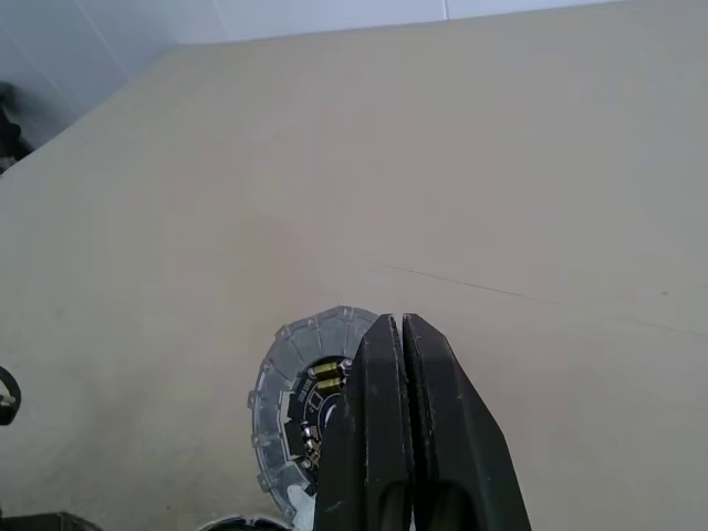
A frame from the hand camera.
The range from the camera to the point at <389, 393> is 71 mm.
The estimated distance from the point at <441, 309> to the point at <330, 430> is 197 mm.
In camera coordinates, the point at <345, 408> has a depth of 71 mm.
From the camera's viewpoint, the closer of the point at <169, 501> and the point at <330, 430> is the point at <330, 430>.
Comparing how far the point at <470, 468> and the point at <441, 309> are from the camera, the farther is the point at <441, 309>.
The vector from the point at <470, 468> to the point at <389, 393> has a length of 17 mm.
The z-distance from the camera to the point at <445, 352> is 81 mm.
